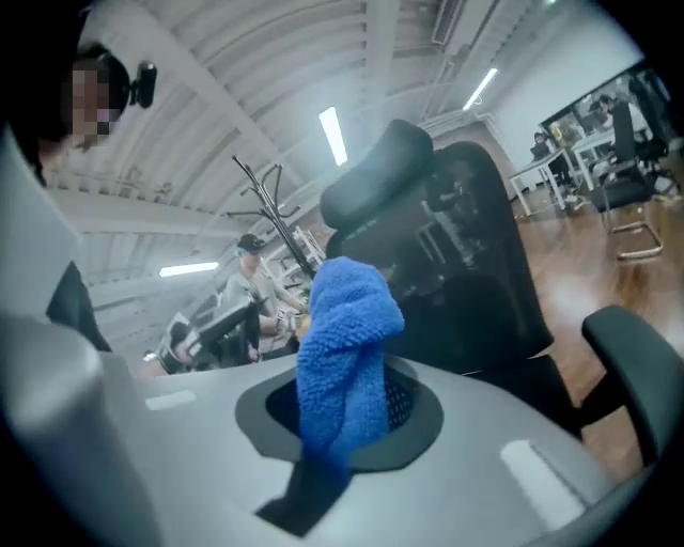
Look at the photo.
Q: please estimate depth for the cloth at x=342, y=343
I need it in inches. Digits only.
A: 2.6
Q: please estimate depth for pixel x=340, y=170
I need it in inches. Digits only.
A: 98.2
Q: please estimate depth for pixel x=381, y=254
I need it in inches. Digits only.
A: 15.7
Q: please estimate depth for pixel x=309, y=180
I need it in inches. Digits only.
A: 99.7
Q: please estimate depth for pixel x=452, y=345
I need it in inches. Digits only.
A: 12.4
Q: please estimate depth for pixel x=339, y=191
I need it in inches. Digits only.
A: 16.7
